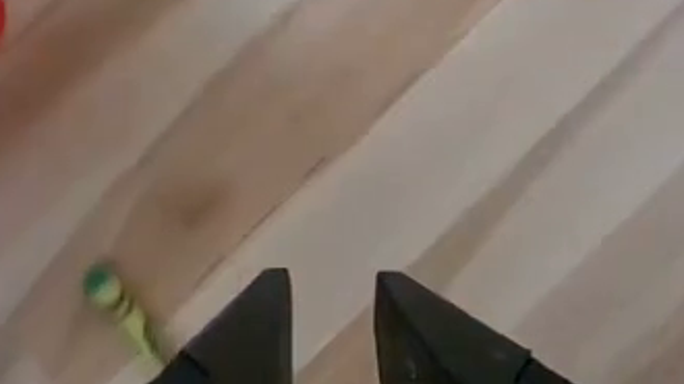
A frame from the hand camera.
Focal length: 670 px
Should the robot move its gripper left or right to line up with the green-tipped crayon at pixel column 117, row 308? Left.
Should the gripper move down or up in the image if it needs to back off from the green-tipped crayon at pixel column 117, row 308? Up.
